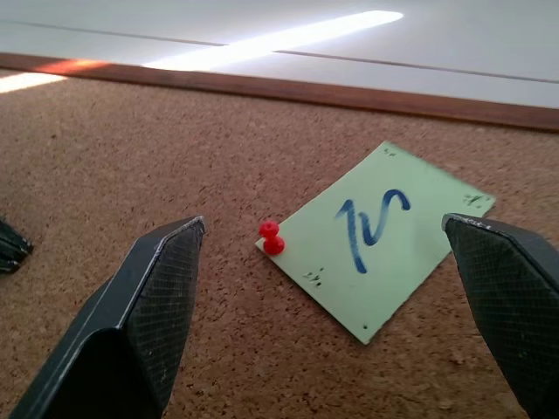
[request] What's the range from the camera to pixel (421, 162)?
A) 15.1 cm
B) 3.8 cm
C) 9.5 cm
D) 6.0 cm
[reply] A
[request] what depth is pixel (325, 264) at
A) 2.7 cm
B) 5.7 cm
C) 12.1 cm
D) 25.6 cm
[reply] C
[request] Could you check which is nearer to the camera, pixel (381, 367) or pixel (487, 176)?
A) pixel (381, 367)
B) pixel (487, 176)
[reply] A
